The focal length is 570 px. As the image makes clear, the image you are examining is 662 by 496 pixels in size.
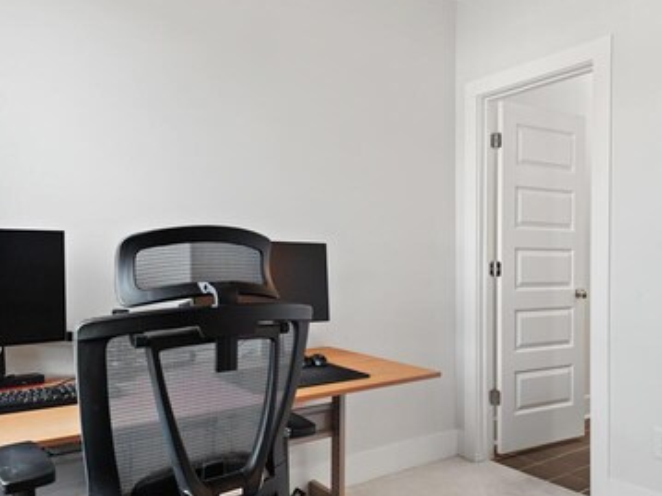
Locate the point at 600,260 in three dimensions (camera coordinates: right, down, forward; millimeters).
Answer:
(1258, 65, 2656)

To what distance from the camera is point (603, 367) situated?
2.63 meters

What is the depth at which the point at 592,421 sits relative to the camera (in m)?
2.69

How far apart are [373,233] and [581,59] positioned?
1295 millimetres

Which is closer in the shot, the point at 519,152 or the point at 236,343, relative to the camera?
the point at 236,343

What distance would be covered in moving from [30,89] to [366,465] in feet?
7.52

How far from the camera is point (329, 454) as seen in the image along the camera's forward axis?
283cm

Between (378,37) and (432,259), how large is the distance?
1.23m

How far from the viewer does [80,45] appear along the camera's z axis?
226 cm

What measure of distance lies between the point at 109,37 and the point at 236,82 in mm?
555

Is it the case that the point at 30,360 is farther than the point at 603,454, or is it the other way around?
the point at 603,454

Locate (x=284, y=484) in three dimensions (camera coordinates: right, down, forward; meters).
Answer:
(-0.12, 0.60, 1.42)

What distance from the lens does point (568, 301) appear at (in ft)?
11.9

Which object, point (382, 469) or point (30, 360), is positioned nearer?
point (30, 360)

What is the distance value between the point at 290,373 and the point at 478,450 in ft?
7.61

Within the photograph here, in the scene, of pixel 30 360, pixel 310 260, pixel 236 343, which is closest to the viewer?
pixel 236 343

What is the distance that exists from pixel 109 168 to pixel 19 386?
883mm

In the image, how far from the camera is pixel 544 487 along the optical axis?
2.87 m

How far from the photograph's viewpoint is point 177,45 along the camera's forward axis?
8.17ft

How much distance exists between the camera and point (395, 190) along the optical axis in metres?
3.17

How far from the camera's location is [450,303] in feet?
11.0

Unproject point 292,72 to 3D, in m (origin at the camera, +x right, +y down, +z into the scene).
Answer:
(-0.18, -0.83, 2.82)

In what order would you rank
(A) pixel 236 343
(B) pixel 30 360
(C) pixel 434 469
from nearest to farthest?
(A) pixel 236 343
(B) pixel 30 360
(C) pixel 434 469
